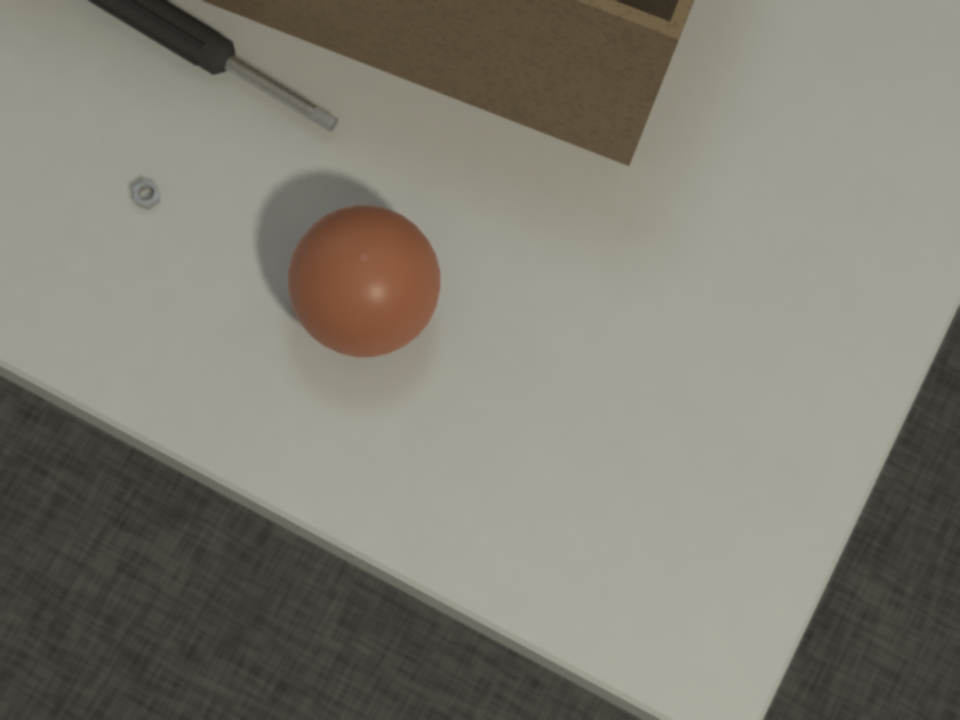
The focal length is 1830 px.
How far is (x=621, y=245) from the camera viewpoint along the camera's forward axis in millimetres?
720

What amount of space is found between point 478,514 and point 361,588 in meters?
0.90

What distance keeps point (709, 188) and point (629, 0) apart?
0.09m

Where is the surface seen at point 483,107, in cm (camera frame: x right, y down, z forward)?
(0.1, -10.1, 72.9)

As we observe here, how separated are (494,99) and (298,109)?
3.02 inches

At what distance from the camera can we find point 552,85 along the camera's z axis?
0.69 m

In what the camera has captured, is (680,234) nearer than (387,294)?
No

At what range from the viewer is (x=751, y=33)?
0.75 m

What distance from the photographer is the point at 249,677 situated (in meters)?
1.55

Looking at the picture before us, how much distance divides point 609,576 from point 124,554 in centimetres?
95.5

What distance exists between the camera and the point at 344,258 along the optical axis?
654mm

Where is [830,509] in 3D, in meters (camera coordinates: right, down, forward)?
(0.134, 0.057, 0.698)

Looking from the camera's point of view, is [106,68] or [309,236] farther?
[106,68]

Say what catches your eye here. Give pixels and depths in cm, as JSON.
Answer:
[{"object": "nut", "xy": [143, 187], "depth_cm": 71.1}]

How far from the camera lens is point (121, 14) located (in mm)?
720

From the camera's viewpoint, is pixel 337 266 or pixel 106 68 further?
pixel 106 68

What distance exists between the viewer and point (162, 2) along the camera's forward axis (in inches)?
28.25

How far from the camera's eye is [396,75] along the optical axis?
2.401 feet
